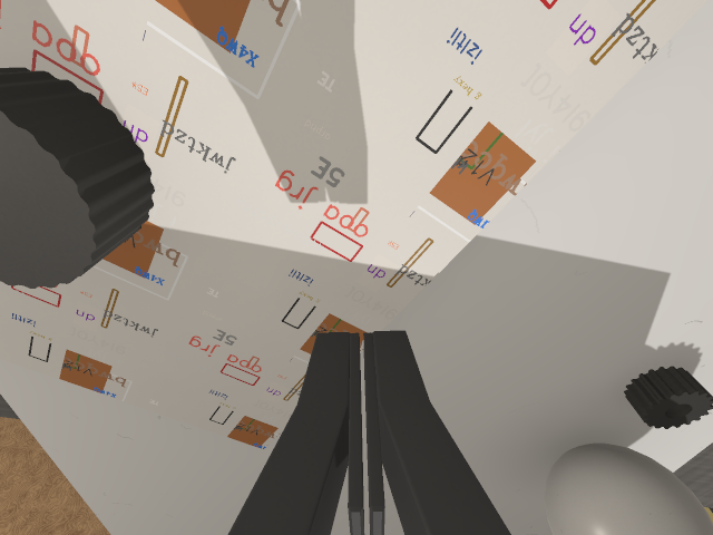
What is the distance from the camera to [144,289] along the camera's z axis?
11.3 cm

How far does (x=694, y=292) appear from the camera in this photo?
4.80 inches

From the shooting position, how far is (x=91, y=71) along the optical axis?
78mm

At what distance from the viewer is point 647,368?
145 mm

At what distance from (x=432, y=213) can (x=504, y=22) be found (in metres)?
0.045

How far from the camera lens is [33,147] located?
63mm

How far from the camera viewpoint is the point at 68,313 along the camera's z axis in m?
0.120

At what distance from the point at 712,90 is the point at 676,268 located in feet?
0.193

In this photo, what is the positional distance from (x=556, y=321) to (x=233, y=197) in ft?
0.419

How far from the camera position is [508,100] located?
0.079 m

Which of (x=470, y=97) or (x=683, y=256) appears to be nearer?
(x=470, y=97)

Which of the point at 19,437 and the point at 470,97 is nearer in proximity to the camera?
the point at 470,97

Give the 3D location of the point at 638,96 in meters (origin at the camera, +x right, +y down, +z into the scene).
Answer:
(0.075, -0.045, 0.087)

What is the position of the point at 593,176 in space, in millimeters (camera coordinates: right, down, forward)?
(71, -27, 99)

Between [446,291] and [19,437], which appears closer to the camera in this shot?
[446,291]

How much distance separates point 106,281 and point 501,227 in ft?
0.441

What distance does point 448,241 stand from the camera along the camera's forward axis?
3.94 inches
